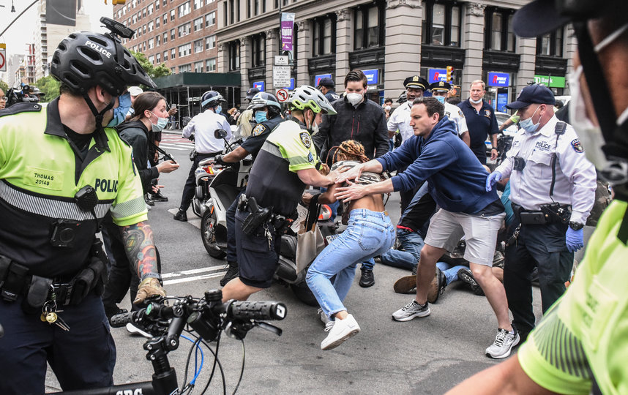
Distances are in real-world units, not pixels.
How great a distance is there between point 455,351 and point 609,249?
3.47 metres

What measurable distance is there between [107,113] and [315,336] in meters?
2.83

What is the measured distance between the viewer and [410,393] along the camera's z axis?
3.53 metres

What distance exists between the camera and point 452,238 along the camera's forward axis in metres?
4.66

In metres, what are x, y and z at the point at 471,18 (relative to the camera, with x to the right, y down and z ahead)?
(8.38, -9.50, 27.41)

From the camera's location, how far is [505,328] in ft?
13.9

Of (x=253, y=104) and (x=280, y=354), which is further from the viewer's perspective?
(x=253, y=104)

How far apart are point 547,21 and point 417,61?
2673 centimetres

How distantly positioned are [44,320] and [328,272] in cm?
232

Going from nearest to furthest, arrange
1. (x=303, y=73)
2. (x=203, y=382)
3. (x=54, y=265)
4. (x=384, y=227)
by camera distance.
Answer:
1. (x=54, y=265)
2. (x=203, y=382)
3. (x=384, y=227)
4. (x=303, y=73)

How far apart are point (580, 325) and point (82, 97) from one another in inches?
83.6

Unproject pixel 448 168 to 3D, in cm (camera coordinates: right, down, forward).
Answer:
(114, -25, 439)

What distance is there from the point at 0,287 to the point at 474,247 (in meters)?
3.46

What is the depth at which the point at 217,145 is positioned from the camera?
9.43 m

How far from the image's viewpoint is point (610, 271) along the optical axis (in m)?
0.92

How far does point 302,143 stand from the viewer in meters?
4.08

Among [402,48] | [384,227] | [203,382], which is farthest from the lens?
[402,48]

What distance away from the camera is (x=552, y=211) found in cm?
406

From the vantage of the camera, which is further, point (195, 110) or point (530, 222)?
point (195, 110)

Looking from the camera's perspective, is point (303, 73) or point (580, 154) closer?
point (580, 154)

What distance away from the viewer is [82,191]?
2.23m

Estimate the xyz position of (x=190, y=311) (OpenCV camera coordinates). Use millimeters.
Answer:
(-410, 381, 1716)

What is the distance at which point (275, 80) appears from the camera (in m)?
17.8
